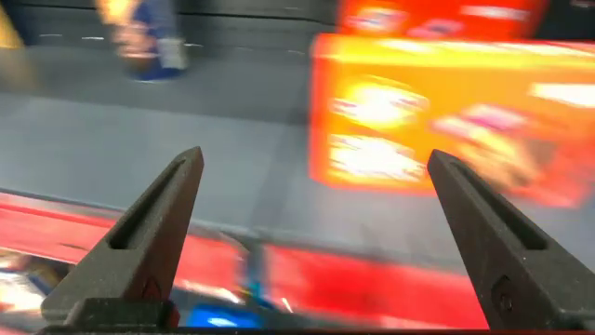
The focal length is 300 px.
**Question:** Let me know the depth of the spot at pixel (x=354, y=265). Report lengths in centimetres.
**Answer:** approx. 19.5 centimetres

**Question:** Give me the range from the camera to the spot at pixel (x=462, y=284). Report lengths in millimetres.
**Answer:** approx. 183 millimetres

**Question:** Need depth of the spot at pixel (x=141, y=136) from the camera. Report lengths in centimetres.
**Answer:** approx. 29.0 centimetres

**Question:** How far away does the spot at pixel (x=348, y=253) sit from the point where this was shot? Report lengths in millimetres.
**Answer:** approx. 194 millimetres

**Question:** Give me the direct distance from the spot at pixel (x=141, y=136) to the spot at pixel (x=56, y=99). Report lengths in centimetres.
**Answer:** approx. 14.8 centimetres

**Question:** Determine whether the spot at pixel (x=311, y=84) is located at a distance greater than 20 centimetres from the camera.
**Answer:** yes

